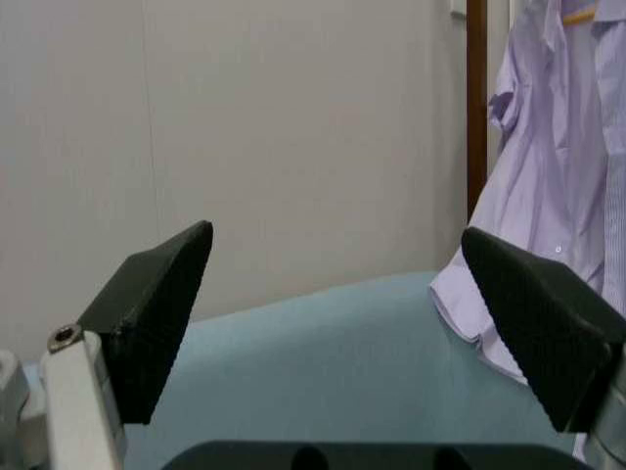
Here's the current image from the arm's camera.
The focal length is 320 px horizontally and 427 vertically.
Under 40 cm from the camera, the spot at <222, 203>?
Answer: No.
Say how far the spot at <380, 393> is from the spot at <122, 303>. Measure in centimetres. Roughly is fine.
Answer: Around 64 cm.
Camera distance of the spot at <380, 393> in centimetres? Roughly is fine.
Answer: Around 65 cm.
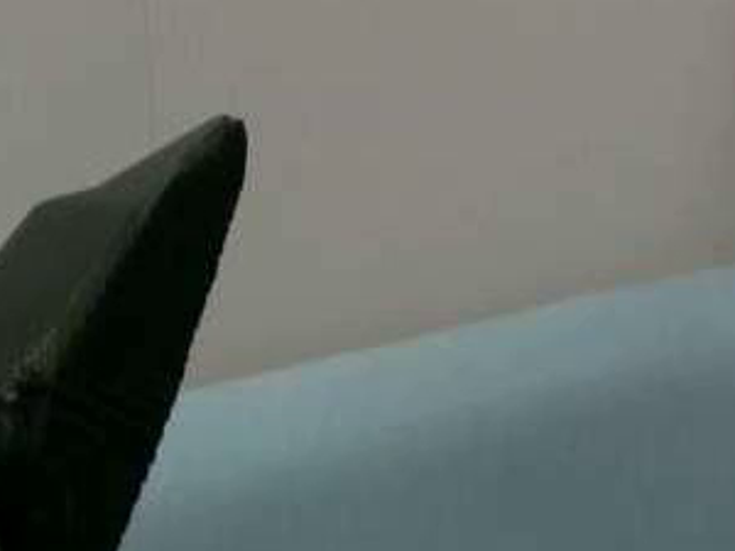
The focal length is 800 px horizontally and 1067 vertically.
Under 100 cm from the camera, the spot at <469, 270>?
Answer: Yes.
Say how far the spot at <373, 62> is from the spot at <231, 160>. Measure in centimetres. Roughly is fine.
Answer: Around 57 cm.
Camera distance of the spot at <373, 62> in centimetres? Roughly is fine.
Answer: Around 68 cm.
